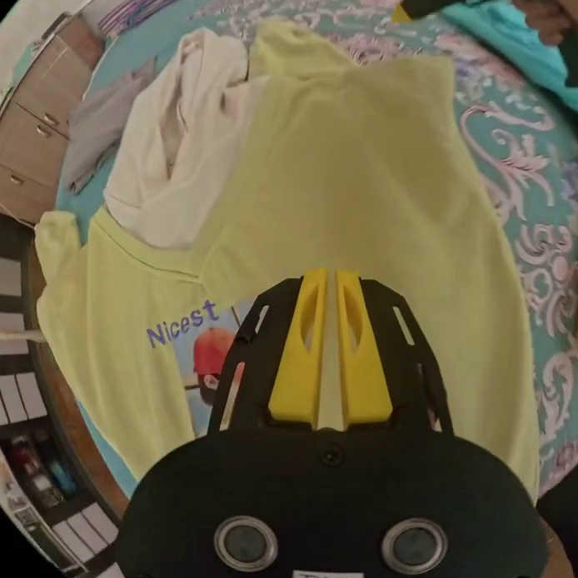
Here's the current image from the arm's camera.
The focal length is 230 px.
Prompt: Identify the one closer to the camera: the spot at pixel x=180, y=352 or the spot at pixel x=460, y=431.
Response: the spot at pixel x=460, y=431

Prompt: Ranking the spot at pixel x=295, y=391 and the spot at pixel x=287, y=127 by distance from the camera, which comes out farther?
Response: the spot at pixel x=287, y=127

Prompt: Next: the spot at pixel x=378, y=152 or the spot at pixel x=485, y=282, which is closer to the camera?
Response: the spot at pixel x=485, y=282

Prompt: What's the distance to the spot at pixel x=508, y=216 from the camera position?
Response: about 16.9 cm

